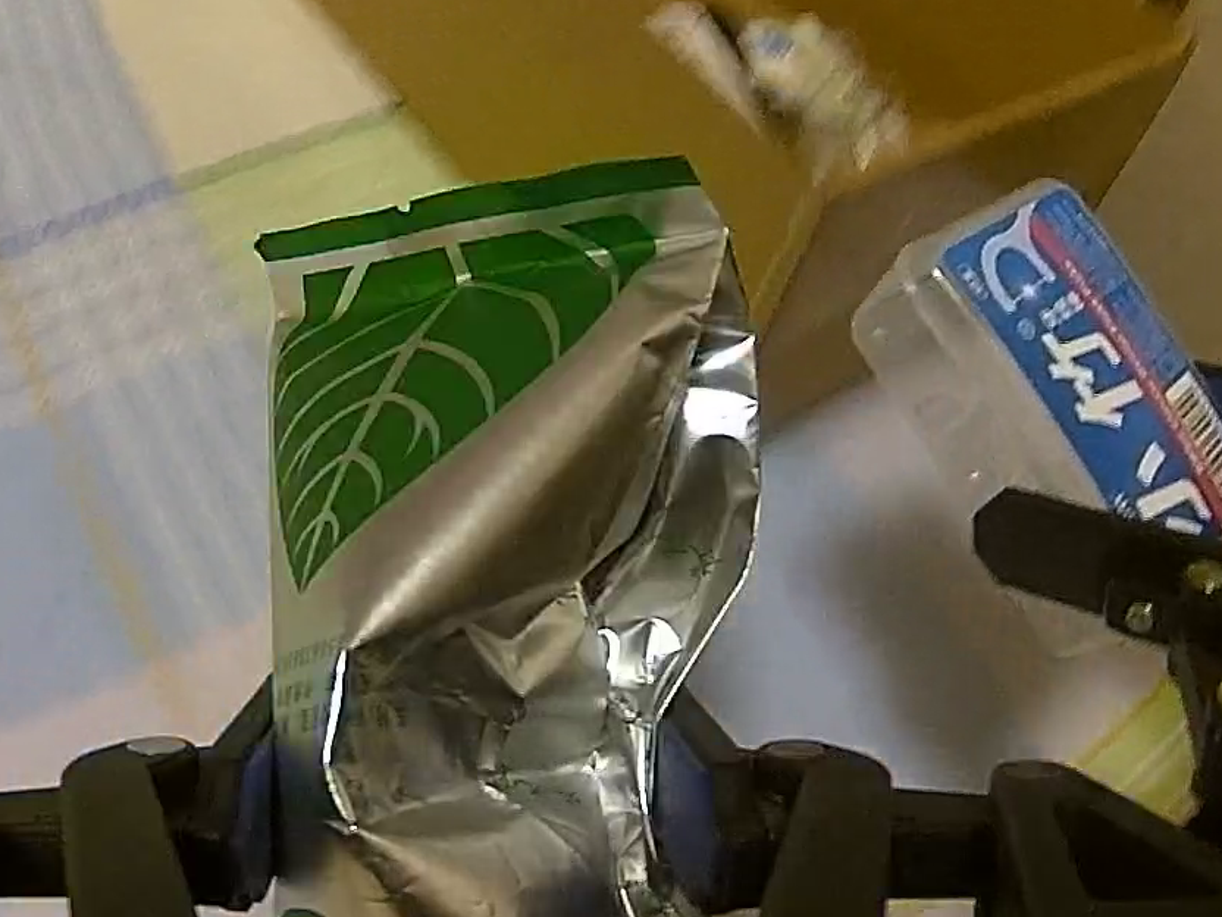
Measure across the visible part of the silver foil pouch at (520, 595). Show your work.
Physical size ≈ 5.6 cm
Edge pixels: (274, 602), (735, 590)
Size in pixels = sqrt((735 - 274)^2 + (602 - 590)^2) = 461 px
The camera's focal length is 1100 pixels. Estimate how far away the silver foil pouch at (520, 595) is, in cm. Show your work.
Distance = focal length * physical size / size in pixels = 1100 * 5.6 / 461 = 13.4 cm
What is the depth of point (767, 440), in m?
0.358
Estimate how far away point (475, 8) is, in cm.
34.0
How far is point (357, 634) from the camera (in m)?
0.120
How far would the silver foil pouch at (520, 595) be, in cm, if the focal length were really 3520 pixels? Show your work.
Distance = focal length * physical size / size in pixels = 3520 * 5.6 / 461 = 42.8 cm
